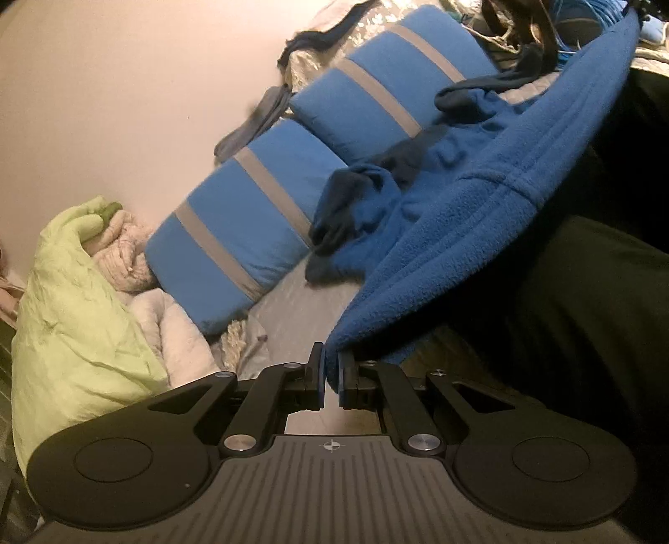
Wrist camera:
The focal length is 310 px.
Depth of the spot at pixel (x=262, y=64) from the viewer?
87 centimetres

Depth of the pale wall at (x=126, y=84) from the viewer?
77 centimetres

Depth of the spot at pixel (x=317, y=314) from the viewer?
55 centimetres

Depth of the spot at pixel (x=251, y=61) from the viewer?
86 centimetres

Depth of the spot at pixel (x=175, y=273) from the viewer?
70 centimetres

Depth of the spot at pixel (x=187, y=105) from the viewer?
87 centimetres

